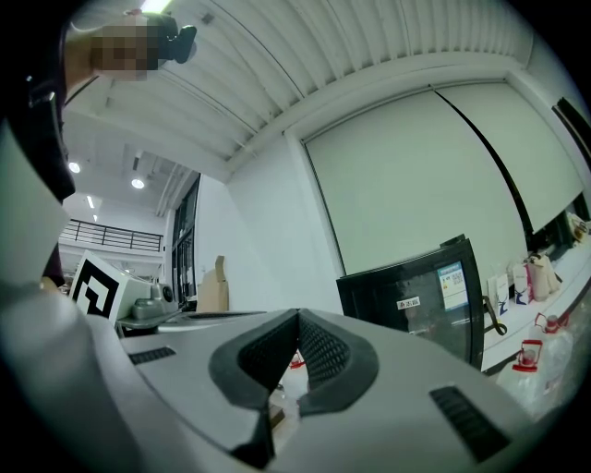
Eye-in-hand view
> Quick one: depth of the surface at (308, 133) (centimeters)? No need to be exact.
143
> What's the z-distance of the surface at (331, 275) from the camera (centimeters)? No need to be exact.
92
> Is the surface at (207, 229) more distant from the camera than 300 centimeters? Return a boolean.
false
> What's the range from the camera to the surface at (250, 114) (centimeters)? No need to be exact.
131
